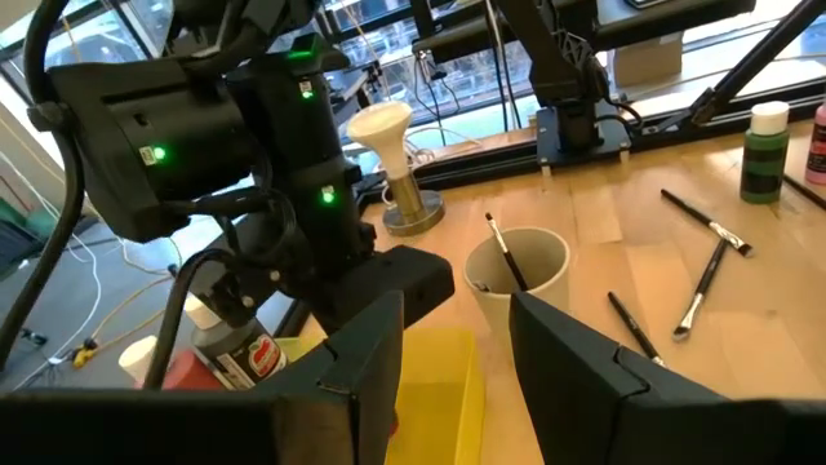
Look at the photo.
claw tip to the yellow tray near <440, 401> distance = 29.3 cm
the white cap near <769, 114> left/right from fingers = 32.2 cm right
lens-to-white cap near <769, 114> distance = 39.0 cm
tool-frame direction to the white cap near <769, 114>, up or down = up
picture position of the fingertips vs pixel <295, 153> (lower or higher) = lower
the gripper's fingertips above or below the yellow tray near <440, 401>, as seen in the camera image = above
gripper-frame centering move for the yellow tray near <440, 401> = 1.0 cm right and 21.0 cm down
